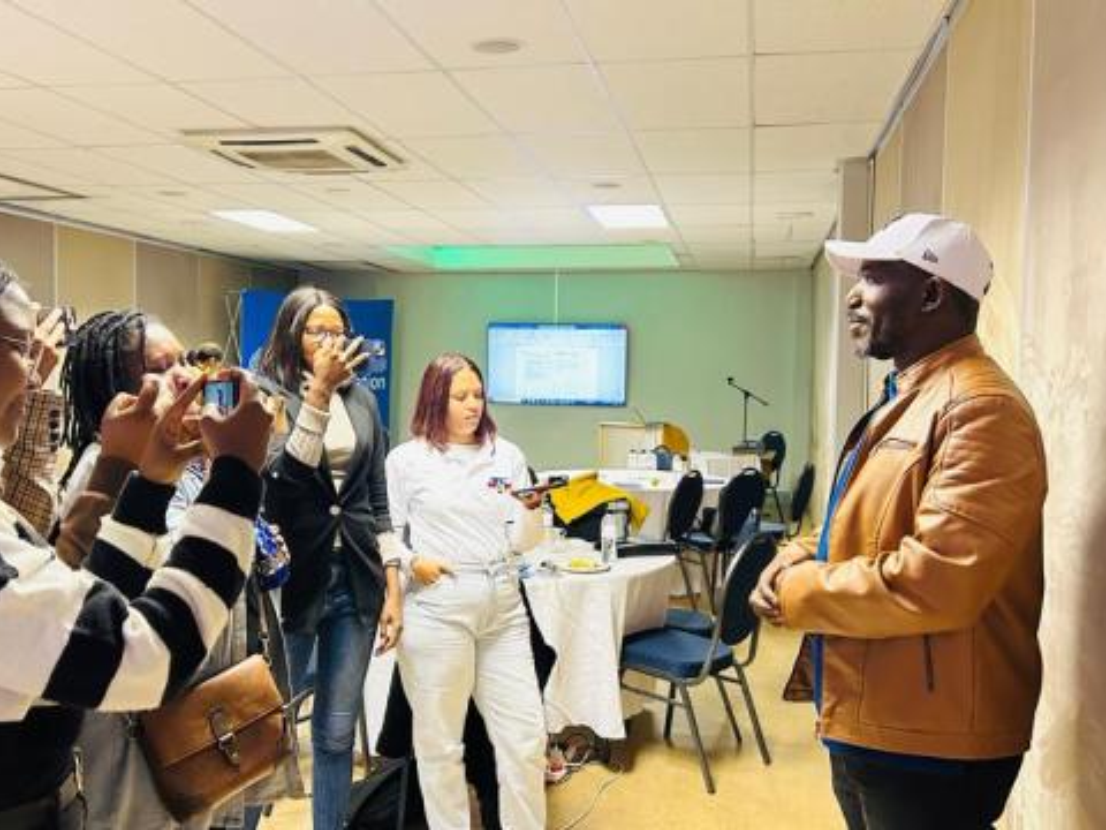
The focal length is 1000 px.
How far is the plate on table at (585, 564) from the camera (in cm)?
368.2
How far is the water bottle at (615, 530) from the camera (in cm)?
387.7
